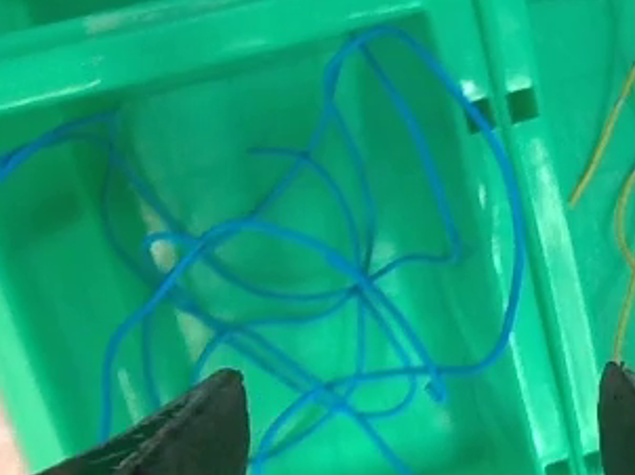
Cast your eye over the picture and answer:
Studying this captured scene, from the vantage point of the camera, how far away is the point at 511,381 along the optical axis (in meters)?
0.196

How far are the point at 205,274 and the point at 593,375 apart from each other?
12.6cm

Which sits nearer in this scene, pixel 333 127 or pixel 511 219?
pixel 511 219

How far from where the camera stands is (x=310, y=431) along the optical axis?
271mm

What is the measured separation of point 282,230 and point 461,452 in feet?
0.314

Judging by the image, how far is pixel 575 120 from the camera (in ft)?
0.848

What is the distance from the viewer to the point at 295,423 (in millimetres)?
271

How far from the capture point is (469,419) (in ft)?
0.882

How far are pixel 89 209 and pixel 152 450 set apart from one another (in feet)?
0.472

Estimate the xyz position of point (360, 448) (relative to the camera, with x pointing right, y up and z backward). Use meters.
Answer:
(0.015, -0.070, -0.273)

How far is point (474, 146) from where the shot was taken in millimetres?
182

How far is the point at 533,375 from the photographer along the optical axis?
7.53 inches

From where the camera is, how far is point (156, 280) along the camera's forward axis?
26.1 centimetres

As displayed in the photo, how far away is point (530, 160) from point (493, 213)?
0.015 m

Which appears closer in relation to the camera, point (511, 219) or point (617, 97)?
point (511, 219)

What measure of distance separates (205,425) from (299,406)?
0.502 ft

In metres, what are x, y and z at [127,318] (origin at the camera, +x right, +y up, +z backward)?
(-0.054, -0.023, -0.246)

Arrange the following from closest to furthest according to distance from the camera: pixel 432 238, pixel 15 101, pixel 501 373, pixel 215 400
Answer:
1. pixel 215 400
2. pixel 15 101
3. pixel 501 373
4. pixel 432 238

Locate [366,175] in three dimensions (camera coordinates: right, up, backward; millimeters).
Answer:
(16, 19, -258)

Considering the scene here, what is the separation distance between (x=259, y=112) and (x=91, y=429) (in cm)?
10.5

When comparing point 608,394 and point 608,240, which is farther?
point 608,240

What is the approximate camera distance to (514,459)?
0.220 meters

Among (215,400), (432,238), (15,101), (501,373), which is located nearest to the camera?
(215,400)
